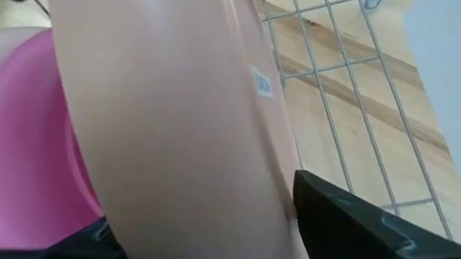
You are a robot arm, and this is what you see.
The sideways and vertical offset from the gripper's axis to the tan plate @ (183, 131) is 16 millimetres left and 32 millimetres up.
The tan plate @ (183, 131) sits 67 millimetres from the camera.
